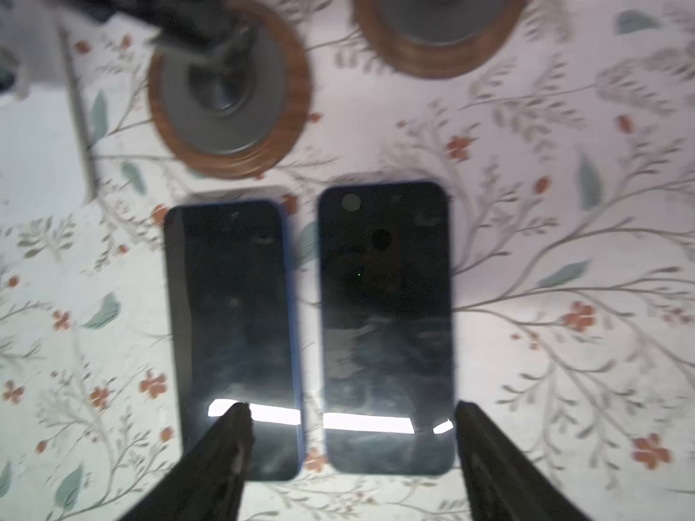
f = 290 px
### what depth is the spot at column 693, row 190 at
The camera is 5.7 in from the spot at column 693, row 190.

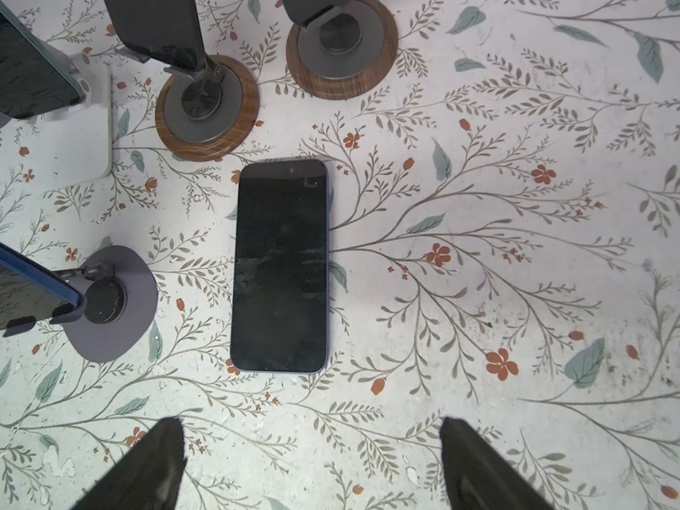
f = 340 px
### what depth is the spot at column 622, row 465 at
The camera is 8.3 in from the spot at column 622, row 465.

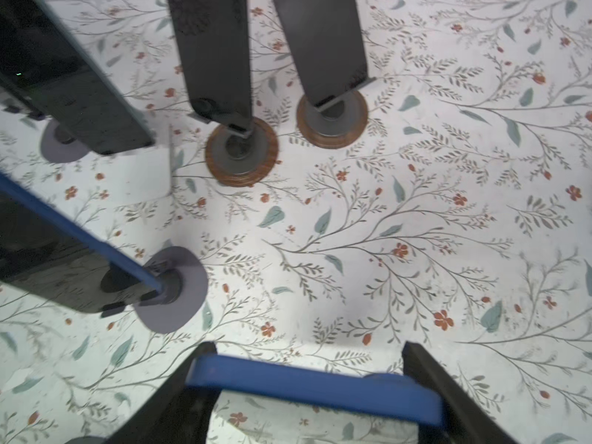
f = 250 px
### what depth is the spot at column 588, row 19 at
The camera is 12.4 in from the spot at column 588, row 19.

